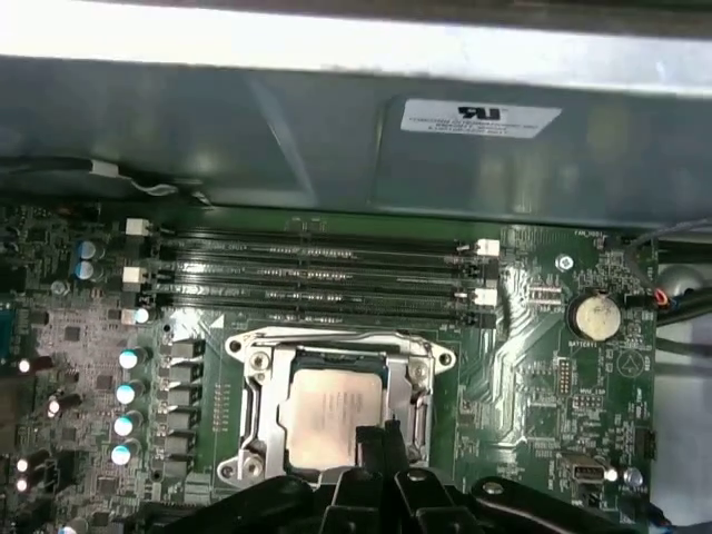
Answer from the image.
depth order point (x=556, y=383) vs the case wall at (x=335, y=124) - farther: point (x=556, y=383)
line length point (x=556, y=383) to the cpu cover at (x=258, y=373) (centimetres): 13
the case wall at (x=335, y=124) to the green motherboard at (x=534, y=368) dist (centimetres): 15
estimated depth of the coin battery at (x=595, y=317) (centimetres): 19
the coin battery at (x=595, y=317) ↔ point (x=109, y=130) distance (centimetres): 20
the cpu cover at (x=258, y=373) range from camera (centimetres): 19
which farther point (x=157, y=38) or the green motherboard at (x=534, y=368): green motherboard at (x=534, y=368)
